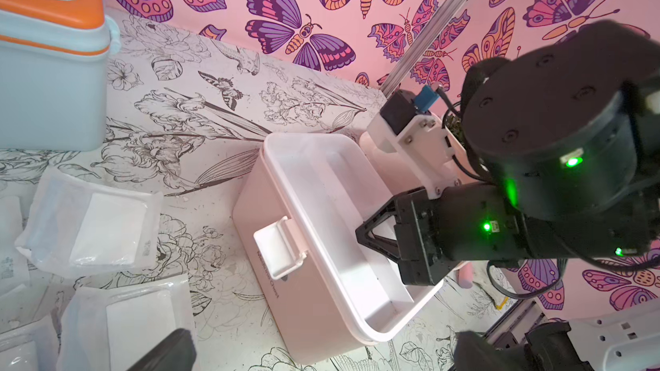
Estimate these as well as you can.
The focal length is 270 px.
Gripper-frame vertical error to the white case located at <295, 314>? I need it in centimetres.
down: 14.6
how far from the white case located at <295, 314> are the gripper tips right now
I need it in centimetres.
20.2
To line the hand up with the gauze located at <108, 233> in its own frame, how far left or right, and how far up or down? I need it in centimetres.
left: 22.2 and down: 7.0
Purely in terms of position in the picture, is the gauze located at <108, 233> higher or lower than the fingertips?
higher
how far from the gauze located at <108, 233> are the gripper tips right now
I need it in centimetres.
28.6
